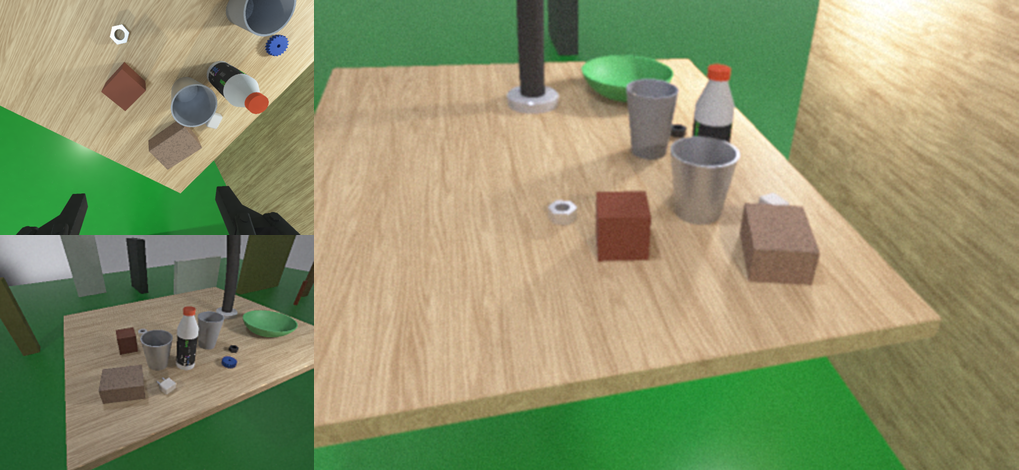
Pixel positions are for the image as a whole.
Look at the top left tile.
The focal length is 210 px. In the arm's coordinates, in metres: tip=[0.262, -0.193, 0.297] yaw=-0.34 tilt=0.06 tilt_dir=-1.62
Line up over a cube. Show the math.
Cube: pixel (124, 87)
Where the gripper would land: (144, 63)
Offset right in the picture ≈ -0.039 m
Offset up in the picture ≈ -0.030 m
Picture right, in the arm's axes = (cos(yaw), sin(yaw)) = (cos(-0.34), sin(-0.34)) = (0.943, -0.333)
Picture up, in the arm's axes = (-sin(yaw), cos(yaw)) = (0.333, 0.943)
Move = offset right × picture right + offset up × picture up = -0.039 × (0.943, -0.333) + (-0.030) × (0.333, 0.943) = (-0.047, -0.015) m
New position = tip + move = (0.262, -0.193) + (-0.047, -0.015) = (0.215, -0.208) m
Distance to move = √((-0.047)² + (-0.015)²) = 0.049 m
Lined up to begin with (within 0.02 m)? 0.049 ≥ 0.02, so no
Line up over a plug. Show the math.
Plug: pixel (214, 121)
Where the gripper would land: (144, 63)
Offset right in the picture ≈ 0.161 m
Offset up in the picture ≈ -0.136 m
Picture right, in the arm's axes = (cos(yaw), sin(yaw)) = (cos(-0.34), sin(-0.34)) = (0.943, -0.333)
Picture up, in the arm's axes = (-sin(yaw), cos(yaw)) = (0.333, 0.943)
Move = offset right × picture right + offset up × picture up = 0.161 × (0.943, -0.333) + (-0.136) × (0.333, 0.943) = (0.107, -0.182) m
New position = tip + move = (0.262, -0.193) + (0.107, -0.182) = (0.369, -0.375) m
Distance to move = √(0.107² + (-0.182)²) = 0.211 m
Lined up to begin with (within 0.02 m)? 0.211 ≥ 0.02, so no
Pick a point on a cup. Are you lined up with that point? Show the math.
Cup: pixel (192, 102)
Where the gripper would land: (144, 63)
Offset right in the picture ≈ 0.105 m
Offset up in the picture ≈ -0.088 m
Picture right, in the arm's axes = (cos(yaw), sin(yaw)) = (cos(-0.34), sin(-0.34)) = (0.943, -0.333)
Picture up, in the arm's axes = (-sin(yaw), cos(yaw)) = (0.333, 0.943)
Move = offset right × picture right + offset up × picture up = 0.105 × (0.943, -0.333) + (-0.088) × (0.333, 0.943) = (0.070, -0.118) m
New position = tip + move = (0.262, -0.193) + (0.070, -0.118) = (0.332, -0.311) m
Distance to move = √(0.070² + (-0.118)²) = 0.137 m
Lined up (within 0.02 m)? 0.137 ≥ 0.02, so no
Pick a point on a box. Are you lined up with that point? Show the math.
Box: pixel (174, 145)
Where the gripper would land: (144, 63)
Offset right in the picture ≈ 0.061 m
Offset up in the picture ≈ -0.180 m
Picture right, in the arm's axes = (cos(yaw), sin(yaw)) = (cos(-0.34), sin(-0.34)) = (0.943, -0.333)
Picture up, in the arm's axes = (-sin(yaw), cos(yaw)) = (0.333, 0.943)
Move = offset right × picture right + offset up × picture up = 0.061 × (0.943, -0.333) + (-0.180) × (0.333, 0.943) = (-0.002, -0.190) m
New position = tip + move = (0.262, -0.193) + (-0.002, -0.190) = (0.260, -0.383) m
Distance to move = √((-0.002)² + (-0.190)²) = 0.190 m
Lined up (within 0.02 m)? 0.190 ≥ 0.02, so no
